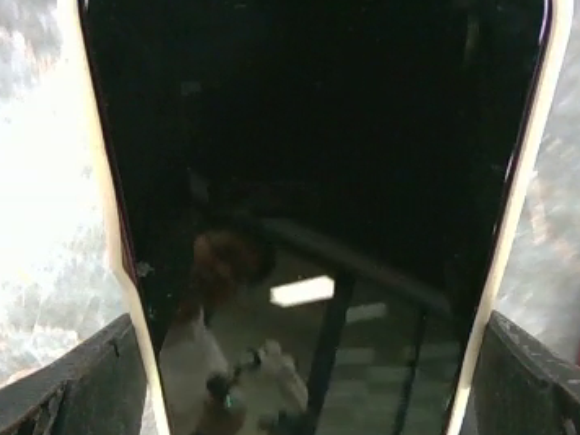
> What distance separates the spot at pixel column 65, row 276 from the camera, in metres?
0.289 metres.
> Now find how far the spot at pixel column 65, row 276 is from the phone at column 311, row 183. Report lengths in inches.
8.1 inches.
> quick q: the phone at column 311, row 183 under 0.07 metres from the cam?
Nope.
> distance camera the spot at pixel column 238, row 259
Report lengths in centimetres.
12.6 centimetres.
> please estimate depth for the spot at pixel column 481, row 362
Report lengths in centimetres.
13.4 centimetres.
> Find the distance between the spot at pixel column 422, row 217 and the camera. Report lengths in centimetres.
11.9 centimetres.
